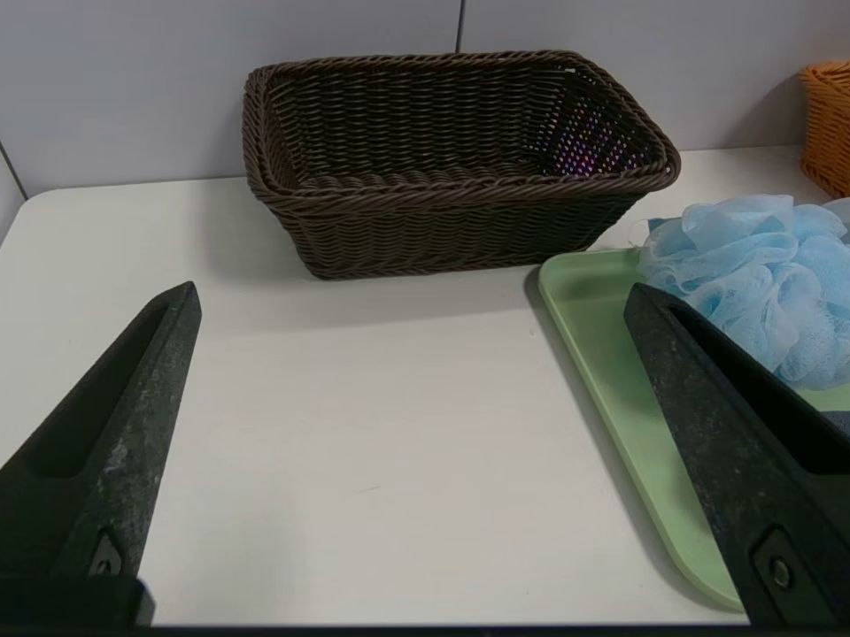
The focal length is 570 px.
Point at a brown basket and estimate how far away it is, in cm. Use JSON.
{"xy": [439, 162], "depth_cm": 54.0}
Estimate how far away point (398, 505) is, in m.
0.32
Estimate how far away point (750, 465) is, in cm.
8.0
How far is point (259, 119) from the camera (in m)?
0.42
